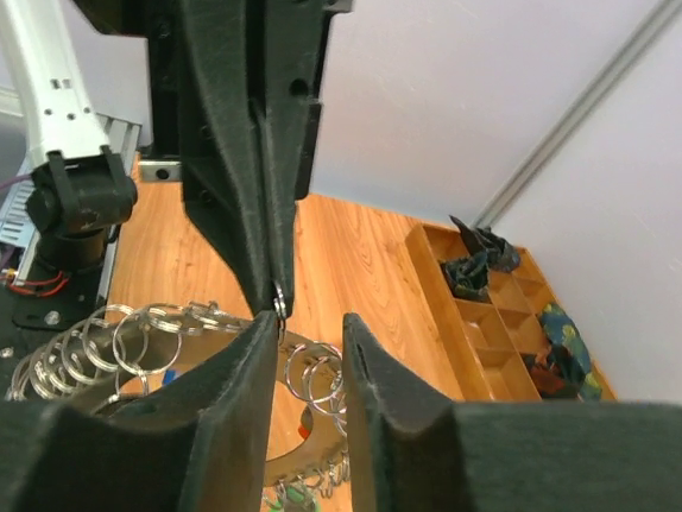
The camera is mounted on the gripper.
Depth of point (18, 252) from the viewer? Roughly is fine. 0.50 m
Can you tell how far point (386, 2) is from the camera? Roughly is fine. 0.68 m
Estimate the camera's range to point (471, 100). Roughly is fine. 0.82 m
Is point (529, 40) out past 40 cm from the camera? yes
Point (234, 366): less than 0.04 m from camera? no
